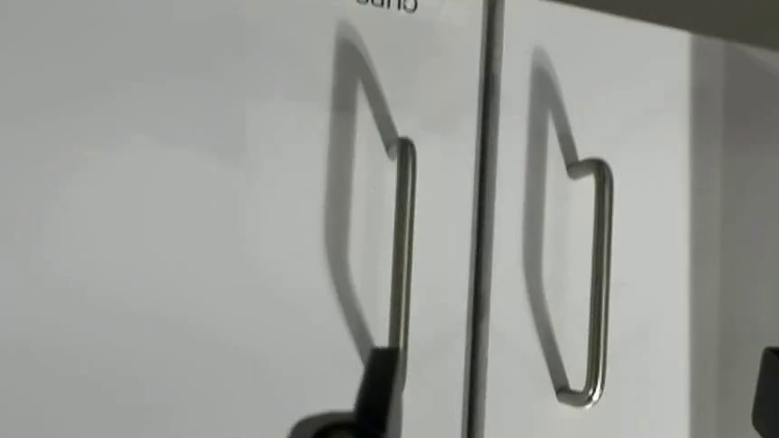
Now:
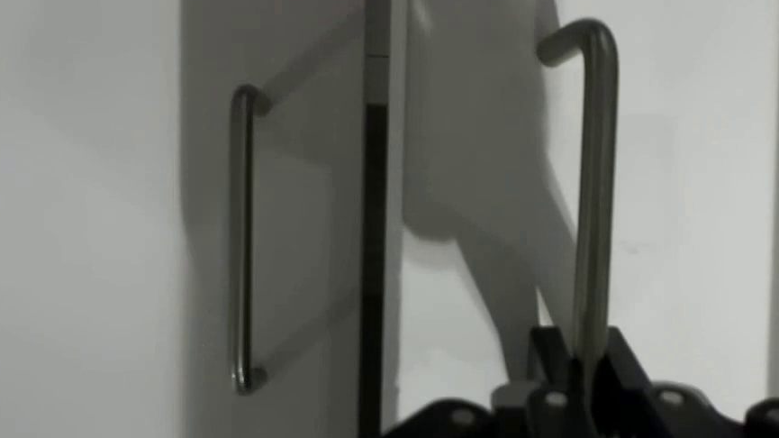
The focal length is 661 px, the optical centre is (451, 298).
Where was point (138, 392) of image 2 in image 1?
[289, 401]
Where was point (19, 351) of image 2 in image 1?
[183, 362]
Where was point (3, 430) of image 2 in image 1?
[162, 437]
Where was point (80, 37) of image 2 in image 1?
[253, 79]
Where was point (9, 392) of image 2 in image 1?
[171, 400]
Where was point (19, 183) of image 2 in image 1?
[193, 205]
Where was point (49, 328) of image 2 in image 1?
[213, 340]
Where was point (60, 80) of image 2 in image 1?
[235, 116]
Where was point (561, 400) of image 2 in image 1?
on the gripper
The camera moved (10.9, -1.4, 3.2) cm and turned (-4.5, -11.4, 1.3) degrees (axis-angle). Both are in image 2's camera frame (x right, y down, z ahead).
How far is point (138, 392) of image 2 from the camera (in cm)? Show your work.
Match in image 1: (289, 401)
Lens distortion: small
With the camera's turn undone = (289, 401) rotated by (4.5, 11.4, -1.3) degrees = (426, 348)
Parallax in x = 426 - 138 = 288 px
Pixels from centre = 426 - 451 = -25 px
Depth = (focal length · move right - pixels from centre · move ahead) / parallax = (661 · 10.9 - (-25) · 3.2) / 288 = (7204.9 - (-80)) / 288 = 7284.9 / 288 = 25.3 cm
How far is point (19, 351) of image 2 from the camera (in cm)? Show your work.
Match in image 1: (183, 362)
Lens distortion: small
With the camera's turn undone = (183, 362) rotated by (4.5, 11.4, -1.3) degrees = (328, 312)
Parallax in x = 328 - 19 = 309 px
Pixels from centre = 328 - 451 = -123 px
Depth = (focal length · move right - pixels from centre · move ahead) / parallax = (661 · 10.9 - (-123) · 3.2) / 309 = (7204.9 - (-393.6)) / 309 = 7598.5 / 309 = 24.6 cm
